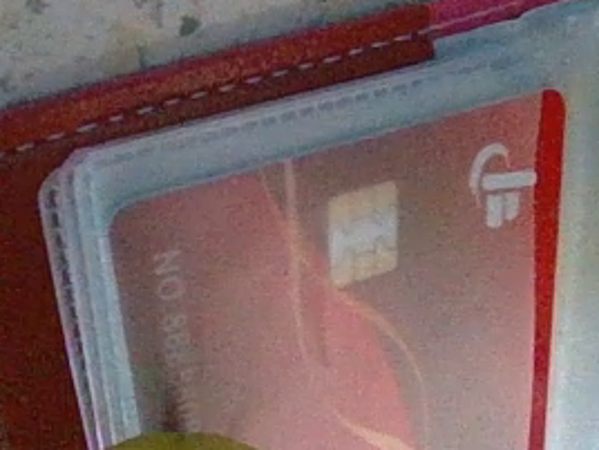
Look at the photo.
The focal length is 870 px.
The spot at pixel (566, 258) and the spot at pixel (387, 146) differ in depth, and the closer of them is the spot at pixel (387, 146).
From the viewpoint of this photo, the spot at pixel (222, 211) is 3.4in away.
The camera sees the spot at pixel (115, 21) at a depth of 3.1in.
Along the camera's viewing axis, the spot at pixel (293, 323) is 3.8in out.
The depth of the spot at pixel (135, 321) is 3.4in.
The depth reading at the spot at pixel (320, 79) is 3.6in.
